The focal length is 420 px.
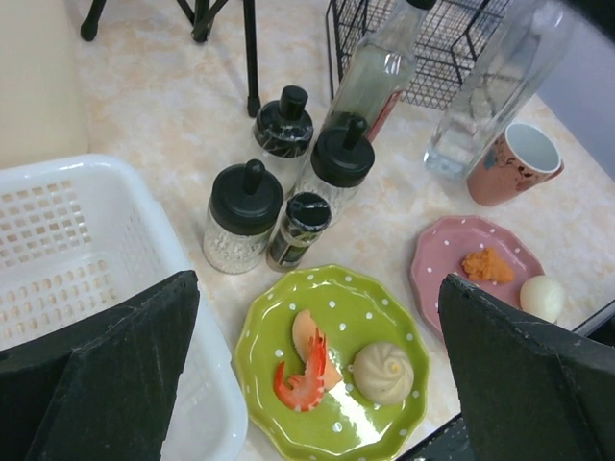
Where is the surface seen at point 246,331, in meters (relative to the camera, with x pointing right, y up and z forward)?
(-0.057, -0.095, 0.389)

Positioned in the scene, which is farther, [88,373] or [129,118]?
[129,118]

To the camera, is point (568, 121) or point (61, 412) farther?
point (568, 121)

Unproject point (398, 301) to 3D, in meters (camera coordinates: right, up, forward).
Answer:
(0.104, -0.081, 0.473)

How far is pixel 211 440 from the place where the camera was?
0.28 meters

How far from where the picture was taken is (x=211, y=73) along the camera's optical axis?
0.57 metres

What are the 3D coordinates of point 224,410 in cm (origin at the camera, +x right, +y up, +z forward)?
(-5.5, -12.0, 27.6)

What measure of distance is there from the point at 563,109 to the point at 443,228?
494 millimetres

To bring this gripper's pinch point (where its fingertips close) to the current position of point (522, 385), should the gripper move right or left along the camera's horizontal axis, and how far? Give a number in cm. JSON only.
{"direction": "right", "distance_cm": 4.4}

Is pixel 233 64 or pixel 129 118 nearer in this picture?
pixel 129 118

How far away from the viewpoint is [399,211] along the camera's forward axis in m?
0.54

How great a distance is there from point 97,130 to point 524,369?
0.50m

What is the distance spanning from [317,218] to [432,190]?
26.8 cm

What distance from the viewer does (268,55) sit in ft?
2.03

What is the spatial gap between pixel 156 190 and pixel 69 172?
0.13 meters

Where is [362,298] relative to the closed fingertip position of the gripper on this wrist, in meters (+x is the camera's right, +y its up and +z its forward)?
(0.058, -0.054, 0.302)

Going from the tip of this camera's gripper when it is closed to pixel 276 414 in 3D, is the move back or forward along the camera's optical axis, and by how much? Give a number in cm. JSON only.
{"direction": "forward", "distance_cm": 22.2}

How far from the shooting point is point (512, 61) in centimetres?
36.3

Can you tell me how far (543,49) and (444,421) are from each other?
14.16 inches

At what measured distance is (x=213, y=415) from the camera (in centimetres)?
28.8

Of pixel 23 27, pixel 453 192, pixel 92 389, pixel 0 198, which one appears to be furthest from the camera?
pixel 453 192

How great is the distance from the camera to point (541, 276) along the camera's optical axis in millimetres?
493

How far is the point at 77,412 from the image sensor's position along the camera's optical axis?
76mm

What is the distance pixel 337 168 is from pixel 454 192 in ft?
0.84

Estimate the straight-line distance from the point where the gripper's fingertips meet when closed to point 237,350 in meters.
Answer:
0.25

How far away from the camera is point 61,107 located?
361 millimetres

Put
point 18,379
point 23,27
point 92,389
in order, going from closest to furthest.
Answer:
point 18,379
point 92,389
point 23,27
